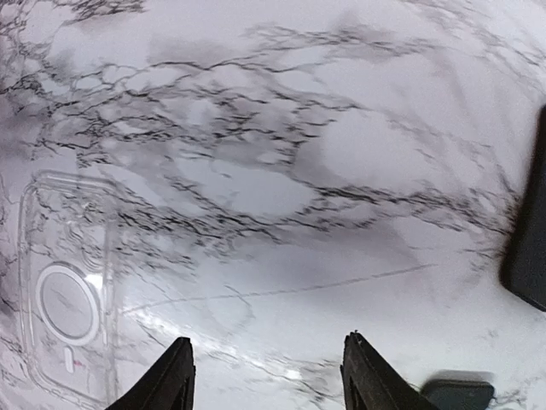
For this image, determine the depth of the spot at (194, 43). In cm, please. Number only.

14.9

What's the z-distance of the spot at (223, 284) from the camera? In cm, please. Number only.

14.6

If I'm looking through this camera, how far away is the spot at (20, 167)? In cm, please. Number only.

14.9

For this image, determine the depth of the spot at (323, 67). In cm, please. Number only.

14.8

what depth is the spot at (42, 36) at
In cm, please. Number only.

15.1

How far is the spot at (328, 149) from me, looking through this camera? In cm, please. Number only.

14.7

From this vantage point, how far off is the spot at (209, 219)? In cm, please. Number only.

14.7

